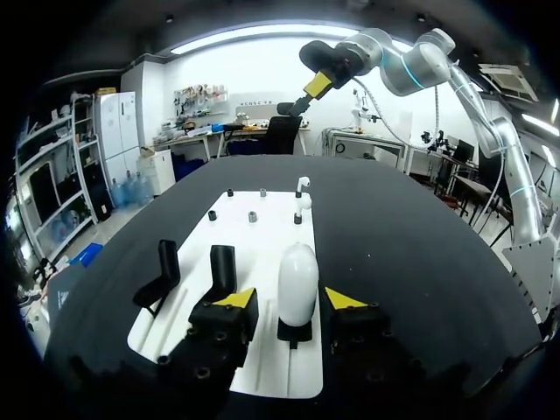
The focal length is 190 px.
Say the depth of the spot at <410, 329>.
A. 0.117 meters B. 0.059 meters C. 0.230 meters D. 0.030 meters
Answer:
A.
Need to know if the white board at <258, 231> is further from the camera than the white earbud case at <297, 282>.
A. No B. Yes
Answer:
B.
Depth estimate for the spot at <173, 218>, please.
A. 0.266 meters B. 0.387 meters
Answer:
A.
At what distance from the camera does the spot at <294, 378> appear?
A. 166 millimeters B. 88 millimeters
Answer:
B.
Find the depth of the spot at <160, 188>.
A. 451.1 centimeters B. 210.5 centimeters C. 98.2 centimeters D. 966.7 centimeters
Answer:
B.
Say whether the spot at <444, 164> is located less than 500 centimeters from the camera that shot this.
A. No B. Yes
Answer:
B.
